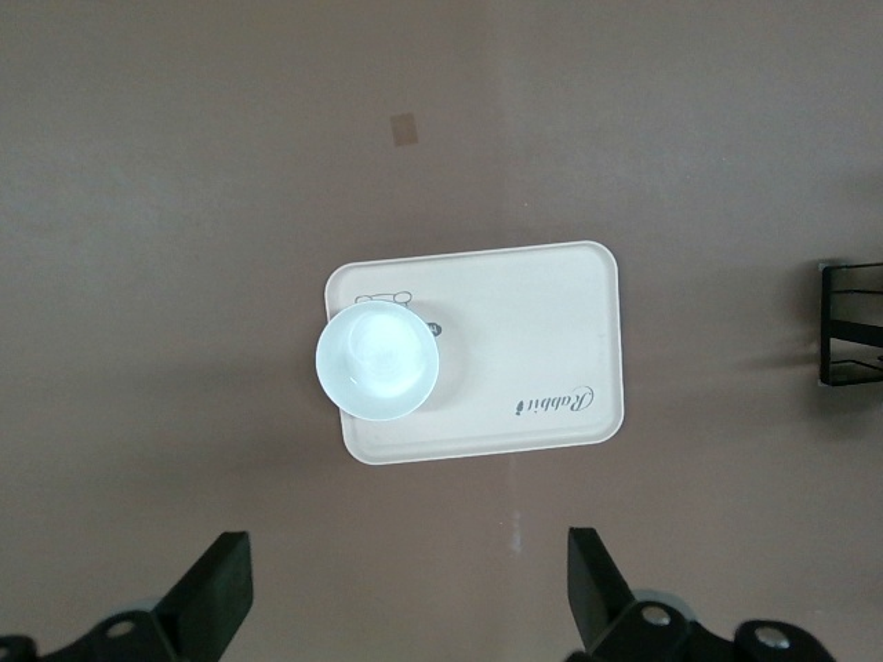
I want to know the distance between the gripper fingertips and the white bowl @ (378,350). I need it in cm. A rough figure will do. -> 40cm.
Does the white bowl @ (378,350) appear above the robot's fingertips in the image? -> Yes.
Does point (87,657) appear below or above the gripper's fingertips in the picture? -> Below.
